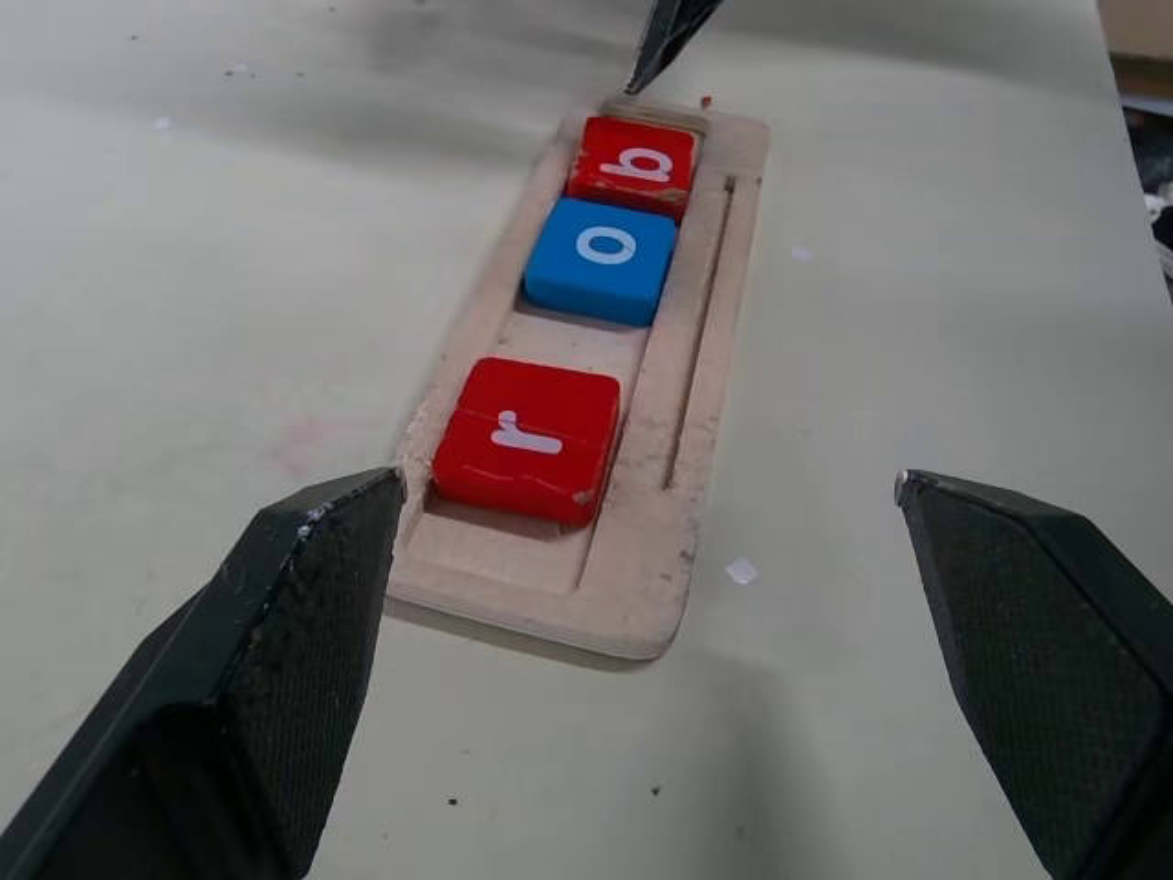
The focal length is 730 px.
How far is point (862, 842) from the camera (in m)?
0.113
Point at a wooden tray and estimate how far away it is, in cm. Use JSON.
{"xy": [600, 587], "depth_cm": 13.0}
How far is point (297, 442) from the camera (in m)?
0.153
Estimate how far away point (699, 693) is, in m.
0.126
